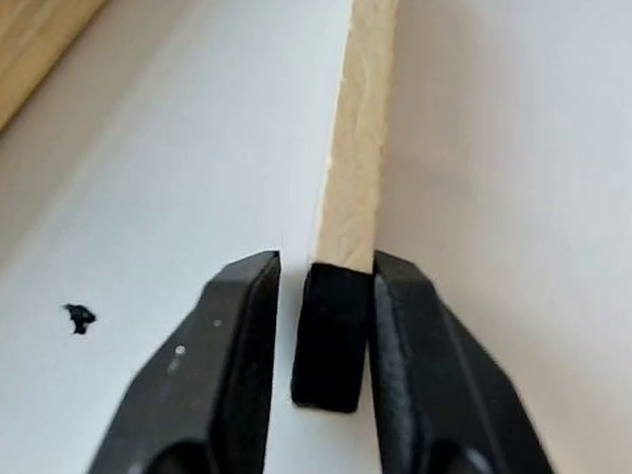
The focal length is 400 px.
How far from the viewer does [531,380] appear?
0.281 feet

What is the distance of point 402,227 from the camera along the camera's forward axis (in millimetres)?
98

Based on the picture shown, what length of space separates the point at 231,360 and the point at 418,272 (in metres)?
0.039

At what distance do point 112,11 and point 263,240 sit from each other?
0.279 ft

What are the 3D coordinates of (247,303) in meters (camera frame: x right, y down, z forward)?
(-0.012, 0.011, 0.070)

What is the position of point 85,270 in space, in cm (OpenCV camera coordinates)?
(-5.3, 0.8, 9.7)

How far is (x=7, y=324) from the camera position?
0.297ft

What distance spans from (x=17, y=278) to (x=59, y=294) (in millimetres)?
11

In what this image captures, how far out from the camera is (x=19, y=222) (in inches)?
3.95

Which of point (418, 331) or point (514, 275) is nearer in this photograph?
point (418, 331)

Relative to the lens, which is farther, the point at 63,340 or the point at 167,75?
the point at 167,75

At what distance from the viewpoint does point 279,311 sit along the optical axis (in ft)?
0.301

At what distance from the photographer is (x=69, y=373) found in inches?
3.43

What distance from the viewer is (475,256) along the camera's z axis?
96 mm

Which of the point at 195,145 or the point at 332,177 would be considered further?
the point at 195,145

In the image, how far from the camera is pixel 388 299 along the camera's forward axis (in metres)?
0.072

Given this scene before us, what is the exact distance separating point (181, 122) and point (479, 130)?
0.080 m

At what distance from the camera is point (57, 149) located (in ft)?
0.350

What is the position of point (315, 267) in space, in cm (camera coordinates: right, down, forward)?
(0.0, 0.6, 8.2)

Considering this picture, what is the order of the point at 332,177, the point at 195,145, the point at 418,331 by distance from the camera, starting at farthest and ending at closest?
1. the point at 195,145
2. the point at 332,177
3. the point at 418,331

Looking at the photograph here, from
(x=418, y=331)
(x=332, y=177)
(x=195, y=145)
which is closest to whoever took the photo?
(x=418, y=331)

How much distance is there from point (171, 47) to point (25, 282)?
0.073 meters
